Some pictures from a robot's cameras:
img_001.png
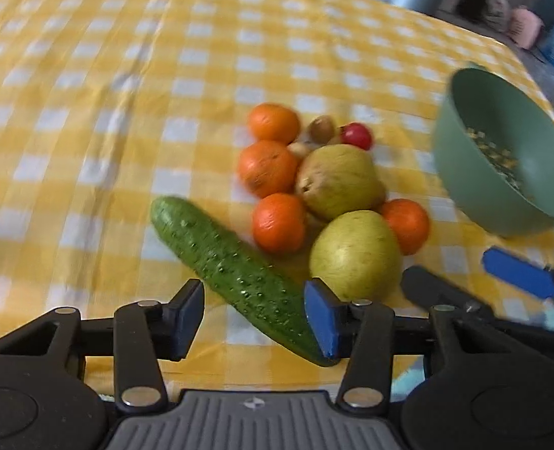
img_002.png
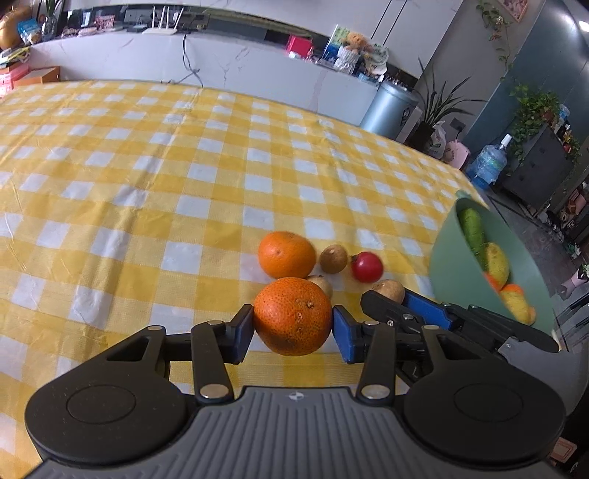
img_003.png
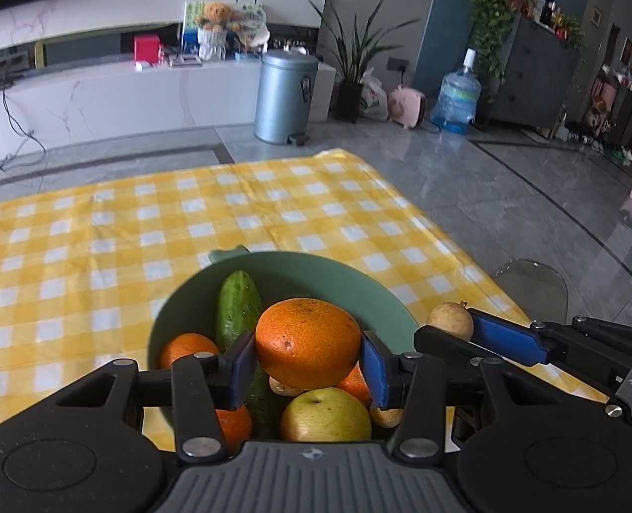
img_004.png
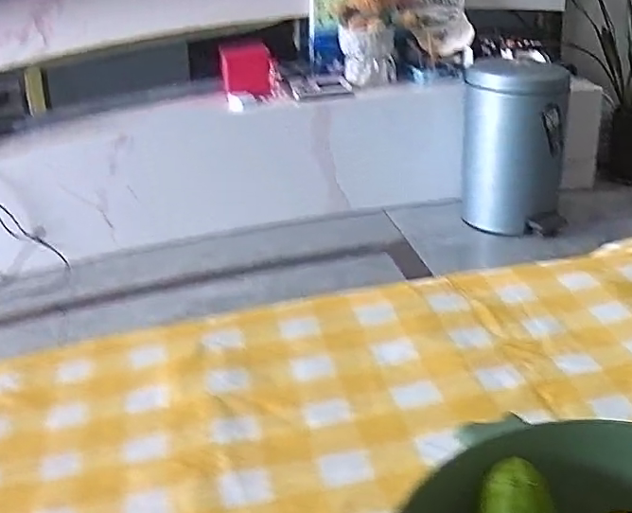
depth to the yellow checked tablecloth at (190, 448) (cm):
44.7
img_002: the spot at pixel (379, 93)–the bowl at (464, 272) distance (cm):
156.5
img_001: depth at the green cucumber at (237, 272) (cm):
23.3
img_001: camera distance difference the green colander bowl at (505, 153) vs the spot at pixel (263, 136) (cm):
9.9
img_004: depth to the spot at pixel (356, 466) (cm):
41.6
